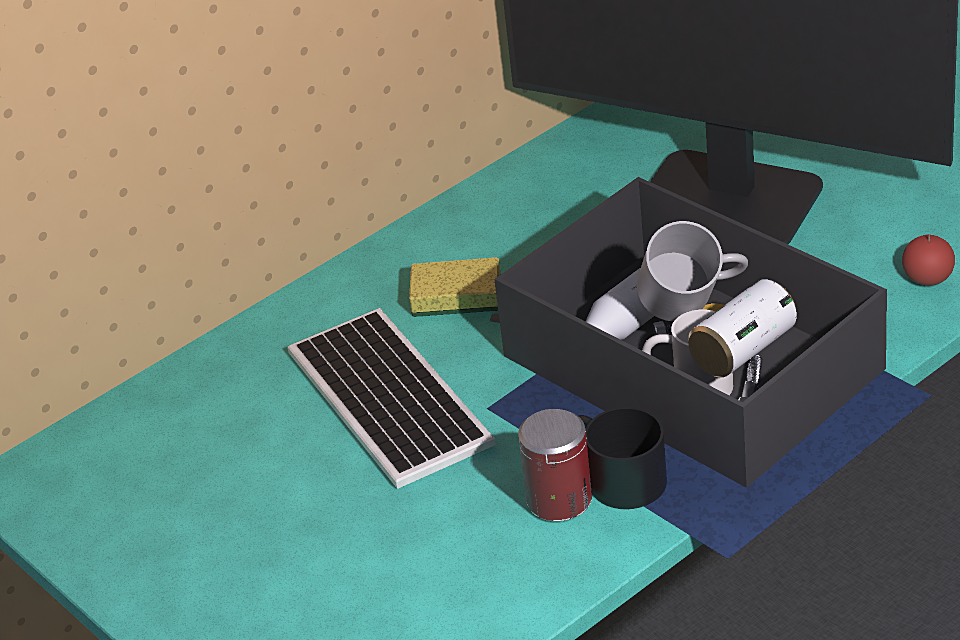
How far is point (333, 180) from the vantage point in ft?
9.37

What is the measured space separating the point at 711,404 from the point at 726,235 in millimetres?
316

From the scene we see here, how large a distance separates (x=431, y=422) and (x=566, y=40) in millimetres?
573

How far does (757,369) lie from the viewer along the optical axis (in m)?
2.62

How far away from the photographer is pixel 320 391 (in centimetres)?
269.7

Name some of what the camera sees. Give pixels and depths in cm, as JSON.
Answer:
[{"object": "monitor", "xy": [753, 83], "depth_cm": 277.9}, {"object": "can", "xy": [555, 465], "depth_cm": 242.5}]

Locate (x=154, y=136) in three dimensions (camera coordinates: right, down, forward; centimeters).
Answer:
(-38.5, -21.7, 262.5)

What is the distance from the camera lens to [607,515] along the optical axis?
8.147 ft

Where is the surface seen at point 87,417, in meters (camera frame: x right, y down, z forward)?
(-0.479, 0.119, 2.712)

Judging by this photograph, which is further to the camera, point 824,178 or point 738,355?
point 824,178

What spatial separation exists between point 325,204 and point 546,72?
1.120 ft

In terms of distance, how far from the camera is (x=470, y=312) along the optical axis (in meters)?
2.79

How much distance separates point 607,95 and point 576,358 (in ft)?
1.48

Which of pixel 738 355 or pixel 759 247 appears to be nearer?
pixel 738 355

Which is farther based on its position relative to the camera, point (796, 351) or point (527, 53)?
point (527, 53)

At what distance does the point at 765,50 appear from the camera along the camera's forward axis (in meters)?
2.74

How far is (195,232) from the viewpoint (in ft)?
8.97

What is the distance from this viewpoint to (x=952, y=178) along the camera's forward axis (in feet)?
9.54
